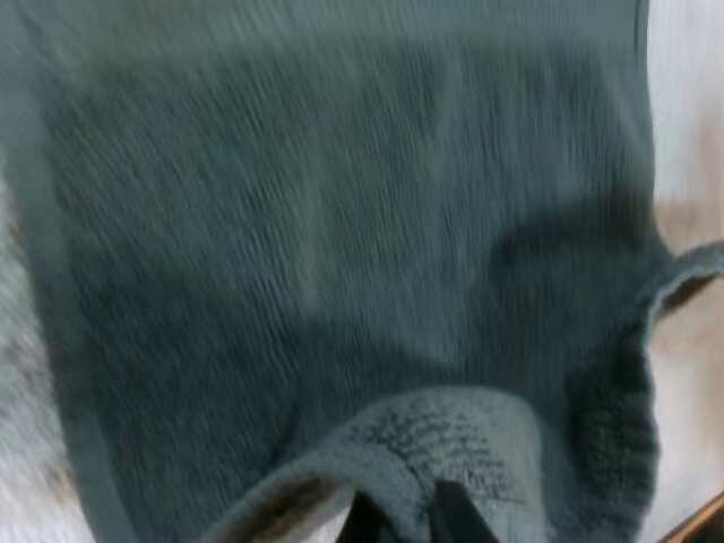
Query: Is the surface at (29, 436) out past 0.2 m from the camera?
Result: Nope.
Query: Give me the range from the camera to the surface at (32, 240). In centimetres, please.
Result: 11.9 cm.
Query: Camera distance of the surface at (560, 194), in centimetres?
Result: 18.0 cm.
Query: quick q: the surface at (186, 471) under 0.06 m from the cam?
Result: Nope.
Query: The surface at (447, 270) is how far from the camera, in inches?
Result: 6.1 in.
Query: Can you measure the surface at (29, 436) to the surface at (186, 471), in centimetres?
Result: 2.7 cm.
